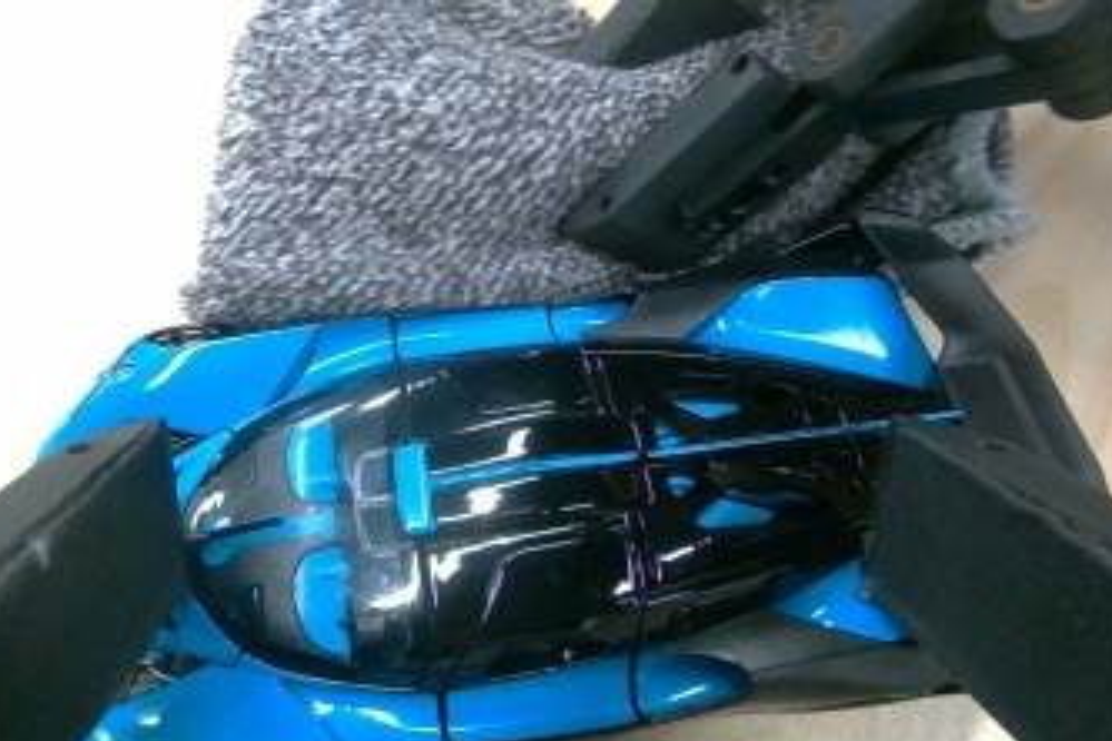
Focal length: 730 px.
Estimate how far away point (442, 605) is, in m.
0.09
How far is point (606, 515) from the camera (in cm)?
9.0
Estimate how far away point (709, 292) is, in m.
0.11
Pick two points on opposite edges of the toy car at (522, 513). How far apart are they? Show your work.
True size ≈ 6.0 cm
Opposite edges: (491, 312), (557, 735)
Apparent size = √((557 − 491)² + (735 − 312)²) = 428 px
